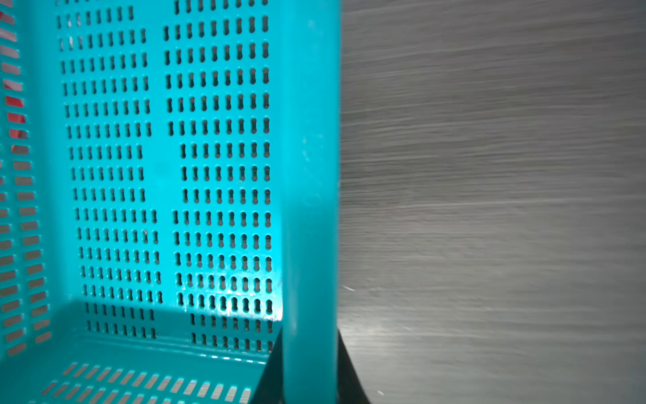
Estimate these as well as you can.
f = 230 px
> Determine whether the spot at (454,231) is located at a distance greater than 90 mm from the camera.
Yep.
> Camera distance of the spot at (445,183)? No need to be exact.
Approximately 158 mm.
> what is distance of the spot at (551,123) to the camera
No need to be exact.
Approximately 149 mm.
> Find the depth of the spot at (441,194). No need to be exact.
Approximately 159 mm.
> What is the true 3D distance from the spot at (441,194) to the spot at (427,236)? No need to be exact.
Approximately 29 mm.
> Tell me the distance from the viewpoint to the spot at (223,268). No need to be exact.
Approximately 163 mm.
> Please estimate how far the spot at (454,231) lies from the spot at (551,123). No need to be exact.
Approximately 89 mm.
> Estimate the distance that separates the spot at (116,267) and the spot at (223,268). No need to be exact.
Approximately 90 mm.
